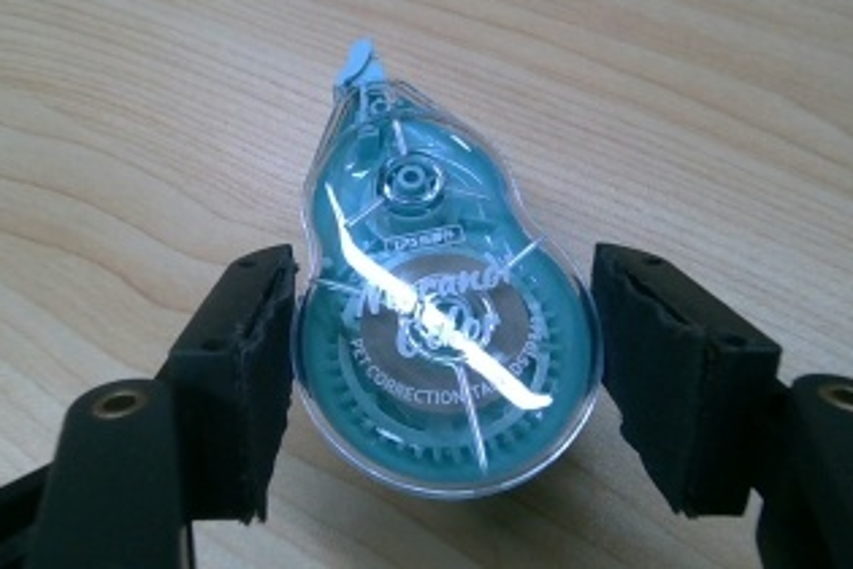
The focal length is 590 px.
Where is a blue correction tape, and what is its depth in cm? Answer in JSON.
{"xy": [445, 350], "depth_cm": 7.9}
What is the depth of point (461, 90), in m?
0.165
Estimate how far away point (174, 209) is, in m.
0.158
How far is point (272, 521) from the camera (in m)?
0.121
